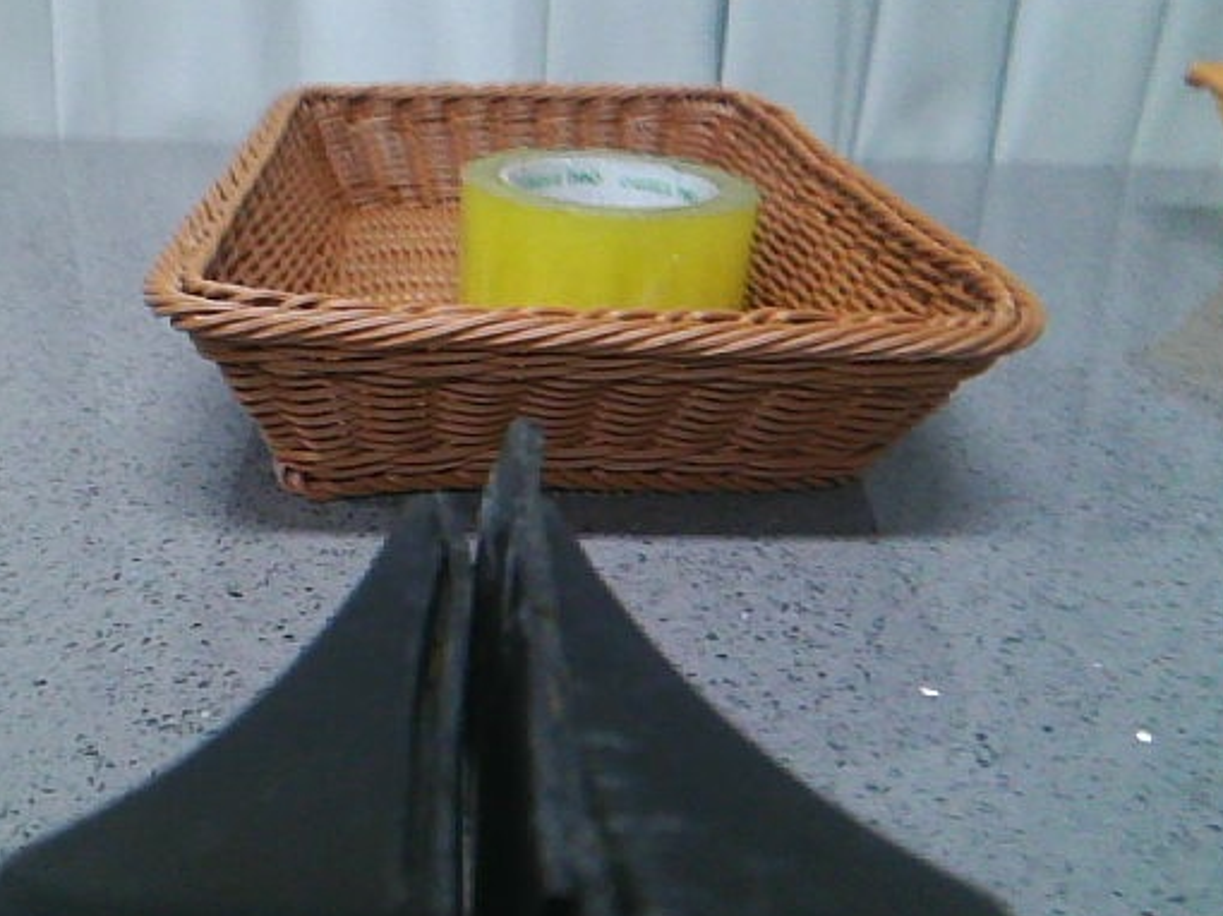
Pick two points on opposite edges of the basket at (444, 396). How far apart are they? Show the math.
True span ≈ 24.0 cm
Edge pixels: (145, 297), (1012, 278)
Span in pixels = √((1012 - 145)² + (297 - 278)²) = 867 px
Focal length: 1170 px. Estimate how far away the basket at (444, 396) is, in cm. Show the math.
Distance = focal length × true span / span in pixels = 1170 × 24.0 / 867 = 32.4 cm
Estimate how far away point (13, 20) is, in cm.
74.9
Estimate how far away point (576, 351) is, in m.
0.29
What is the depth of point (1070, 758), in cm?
24.8
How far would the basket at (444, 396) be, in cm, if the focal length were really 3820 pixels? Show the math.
Distance = focal length × true span / span in pixels = 3820 × 24.0 / 867 = 105.7 cm
